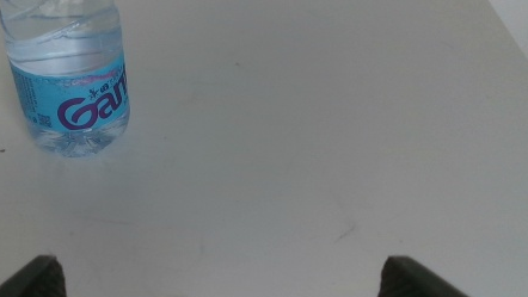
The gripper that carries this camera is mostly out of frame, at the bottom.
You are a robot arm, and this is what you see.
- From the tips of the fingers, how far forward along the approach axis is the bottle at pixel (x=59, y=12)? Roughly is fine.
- 0.18 m from the fingertips.
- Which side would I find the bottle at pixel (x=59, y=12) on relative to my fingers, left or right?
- I'd say left.
